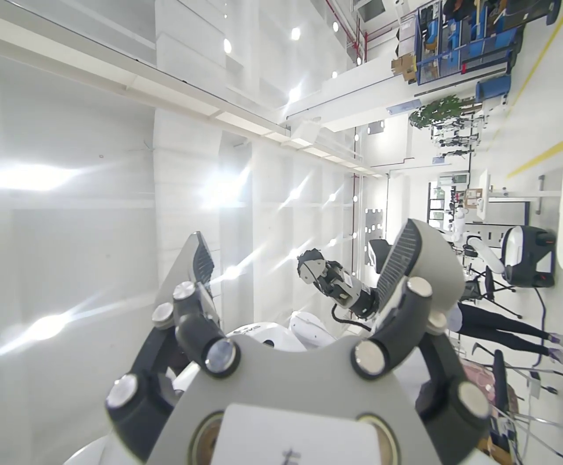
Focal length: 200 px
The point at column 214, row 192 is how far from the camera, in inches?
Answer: 135.6 in
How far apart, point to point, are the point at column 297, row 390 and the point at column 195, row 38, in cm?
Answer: 401.5 cm
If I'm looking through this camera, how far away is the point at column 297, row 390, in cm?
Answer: 5.4 cm
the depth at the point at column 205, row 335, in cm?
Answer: 6.6 cm
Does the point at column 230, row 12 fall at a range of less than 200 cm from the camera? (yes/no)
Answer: No
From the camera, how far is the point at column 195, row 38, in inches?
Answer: 109.2 in
